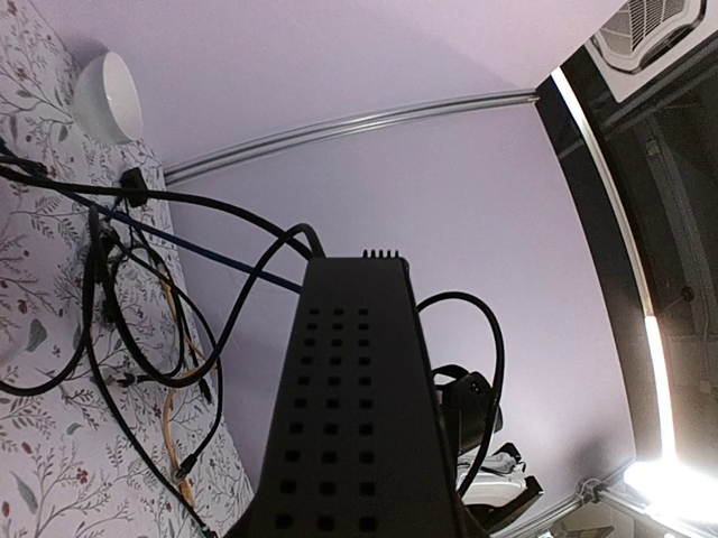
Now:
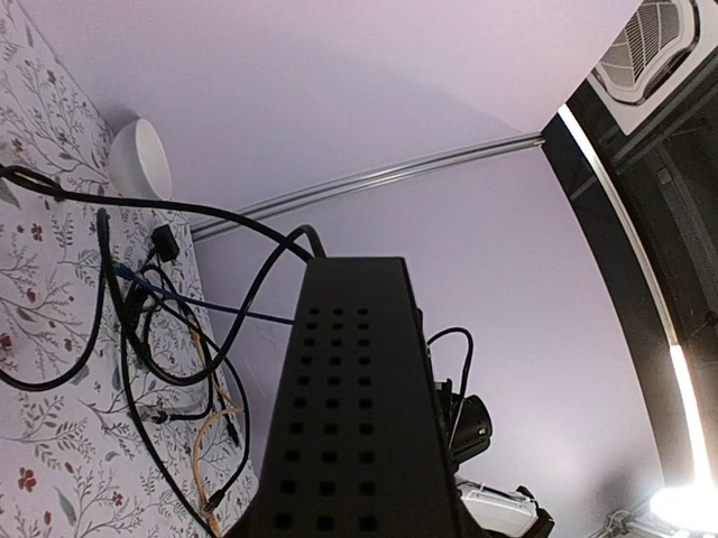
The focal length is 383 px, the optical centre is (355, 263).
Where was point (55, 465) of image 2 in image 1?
[11, 447]
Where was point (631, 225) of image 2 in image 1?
[615, 193]
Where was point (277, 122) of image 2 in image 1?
[260, 59]
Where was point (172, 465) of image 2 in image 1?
[140, 431]
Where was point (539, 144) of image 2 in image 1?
[532, 100]
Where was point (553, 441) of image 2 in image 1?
[530, 404]
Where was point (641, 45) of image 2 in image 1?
[642, 15]
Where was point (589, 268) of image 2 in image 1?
[576, 232]
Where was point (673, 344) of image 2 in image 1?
[649, 315]
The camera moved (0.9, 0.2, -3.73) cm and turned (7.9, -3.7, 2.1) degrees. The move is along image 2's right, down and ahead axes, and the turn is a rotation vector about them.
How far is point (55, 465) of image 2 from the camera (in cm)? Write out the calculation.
In image 1: (11, 447)
Lens distortion: too large to triangulate
Depth by eye ≈ 18.6 cm
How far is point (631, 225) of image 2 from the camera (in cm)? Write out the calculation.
In image 1: (615, 193)
Lens distortion: too large to triangulate
Depth by eye ≈ 176.0 cm
